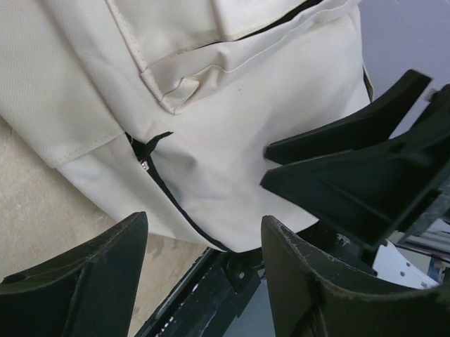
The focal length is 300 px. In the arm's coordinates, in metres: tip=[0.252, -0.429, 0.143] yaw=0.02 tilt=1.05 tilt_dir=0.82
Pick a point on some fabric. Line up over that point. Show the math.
Fabric: at (85, 68)
Where the gripper would land: (100, 189)
Offset right in the image: about -0.017 m
Offset up in the image: about 0.076 m
Image right, in the arm's axes = (cos(yaw), sin(yaw)) = (cos(0.02), sin(0.02)) = (1.000, 0.020)
Image up, in the arm's axes = (-sin(yaw), cos(yaw)) = (-0.020, 1.000)
Move = offset right * image right + offset up * image up = -0.017 * (1.000, 0.020) + 0.076 * (-0.020, 1.000) = (-0.019, 0.076) m
Target = tip + move = (0.252, -0.429) + (-0.019, 0.076) = (0.233, -0.353) m
Distance to move = sqrt((-0.019)^2 + 0.076^2) = 0.078 m
Lined up already (within 0.02 m)? 0.078 >= 0.02, so no
